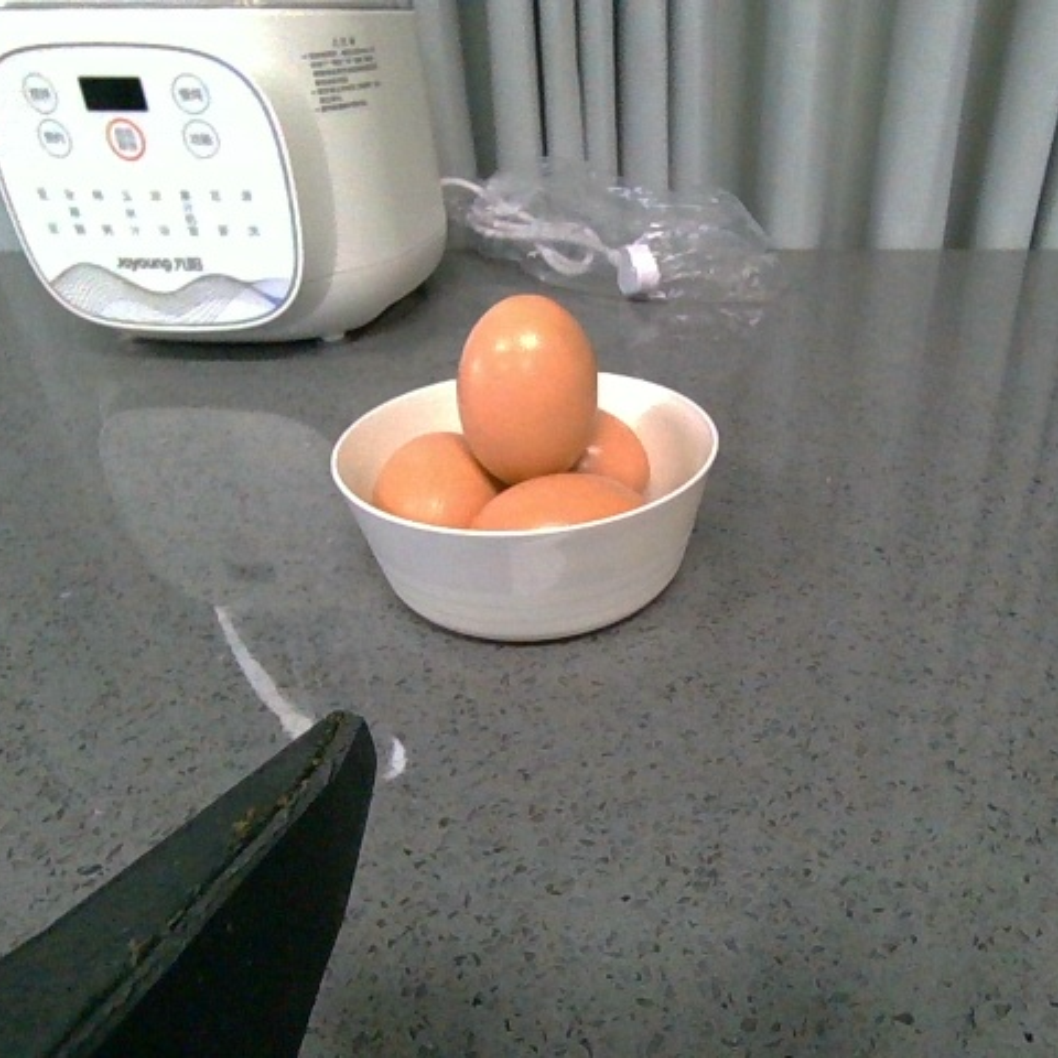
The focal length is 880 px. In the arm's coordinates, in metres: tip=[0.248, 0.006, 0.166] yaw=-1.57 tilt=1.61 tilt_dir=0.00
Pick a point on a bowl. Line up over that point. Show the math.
Bowl: pixel (534, 583)
Spot straight below the gripper: below the image
Gap right in the image: about -0.039 m
Gap up in the image: about 0.124 m
Image right, in the arm's axes = (cos(yaw), sin(yaw)) = (cos(-1.57), sin(-1.57)) = (0.001, -1.000)
Image up, in the arm's axes = (-sin(yaw), cos(yaw)) = (1.000, 0.001)
Move = gap right * image right + gap up * image up = -0.039 * (0.001, -1.000) + 0.124 * (1.000, 0.001) = (0.124, 0.039) m
Target = tip + move = (0.248, 0.006) + (0.124, 0.039) = (0.372, 0.045) m
Length of the move = sqrt(0.124^2 + 0.039^2) = 0.130 m
Lined up before moving (within 0.02 m)? 0.130 >= 0.02, so no
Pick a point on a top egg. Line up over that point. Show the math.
Top egg: pixel (527, 391)
Spot straight below the gripper: below the image
Gap right in the image: about -0.042 m
Gap up in the image: about 0.163 m
Image right, in the arm's axes = (cos(yaw), sin(yaw)) = (cos(-1.57), sin(-1.57)) = (0.001, -1.000)
Image up, in the arm's axes = (-sin(yaw), cos(yaw)) = (1.000, 0.001)
Move = gap right * image right + gap up * image up = -0.042 * (0.001, -1.000) + 0.163 * (1.000, 0.001) = (0.163, 0.042) m
Target = tip + move = (0.248, 0.006) + (0.163, 0.042) = (0.411, 0.048) m
Length of the move = sqrt(0.163^2 + 0.042^2) = 0.168 m
Lined up before moving (within 0.02 m)? 0.168 >= 0.02, so no
